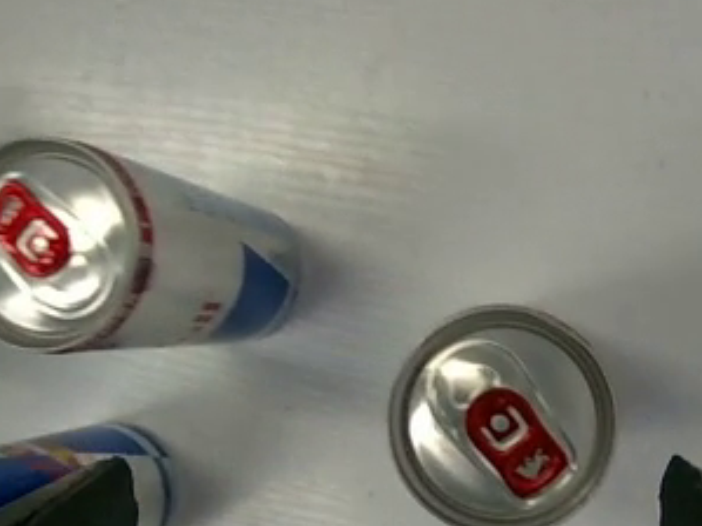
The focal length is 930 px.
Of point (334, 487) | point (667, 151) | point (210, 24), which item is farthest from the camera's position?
point (210, 24)

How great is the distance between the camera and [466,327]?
0.202 metres

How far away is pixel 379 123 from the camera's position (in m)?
0.346

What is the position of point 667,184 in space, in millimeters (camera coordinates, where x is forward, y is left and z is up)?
(320, -111, 28)

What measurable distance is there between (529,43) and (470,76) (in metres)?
0.024

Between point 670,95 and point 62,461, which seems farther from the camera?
point 670,95

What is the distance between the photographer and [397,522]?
335 mm

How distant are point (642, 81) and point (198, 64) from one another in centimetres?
16.4

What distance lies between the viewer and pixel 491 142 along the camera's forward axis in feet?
1.101

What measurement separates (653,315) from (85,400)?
0.719 ft

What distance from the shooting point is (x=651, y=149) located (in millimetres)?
322

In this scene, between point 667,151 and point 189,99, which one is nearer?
point 667,151

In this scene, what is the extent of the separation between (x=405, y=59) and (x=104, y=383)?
0.169 meters

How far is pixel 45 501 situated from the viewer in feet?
0.403

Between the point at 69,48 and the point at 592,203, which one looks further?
the point at 69,48

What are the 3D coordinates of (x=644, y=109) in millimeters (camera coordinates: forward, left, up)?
(324, -103, 54)

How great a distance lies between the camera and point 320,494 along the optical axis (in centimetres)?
34.3

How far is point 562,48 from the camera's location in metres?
0.332

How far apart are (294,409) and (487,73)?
142 millimetres

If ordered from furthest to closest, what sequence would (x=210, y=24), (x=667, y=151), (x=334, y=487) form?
(x=210, y=24), (x=334, y=487), (x=667, y=151)

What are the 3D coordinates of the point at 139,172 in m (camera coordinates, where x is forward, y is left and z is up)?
(0.237, 0.052, 0.022)

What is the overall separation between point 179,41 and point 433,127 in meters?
0.103

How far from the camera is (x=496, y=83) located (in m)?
0.337
